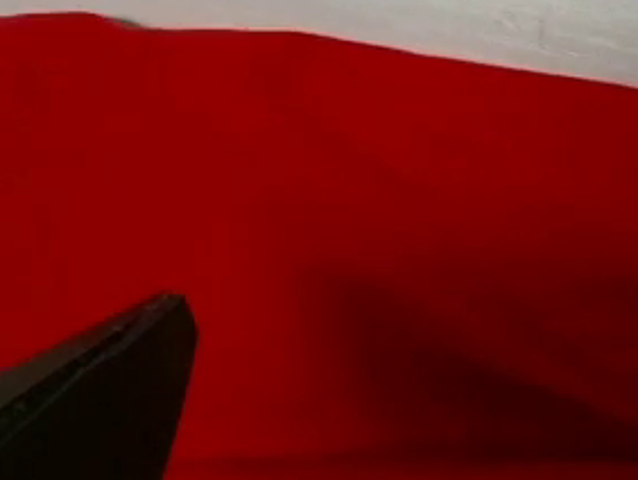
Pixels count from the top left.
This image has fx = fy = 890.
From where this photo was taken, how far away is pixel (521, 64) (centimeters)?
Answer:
Roughly 16.3 cm from the viewpoint.
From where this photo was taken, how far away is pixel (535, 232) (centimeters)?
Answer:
Roughly 16.9 cm from the viewpoint.
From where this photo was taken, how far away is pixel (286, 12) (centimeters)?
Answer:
Roughly 18.3 cm from the viewpoint.
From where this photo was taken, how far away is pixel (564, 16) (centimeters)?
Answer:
Roughly 15.7 cm from the viewpoint.
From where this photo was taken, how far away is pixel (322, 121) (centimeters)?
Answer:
Roughly 18.4 cm from the viewpoint.
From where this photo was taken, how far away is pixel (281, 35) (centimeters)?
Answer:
Roughly 18.4 cm from the viewpoint.
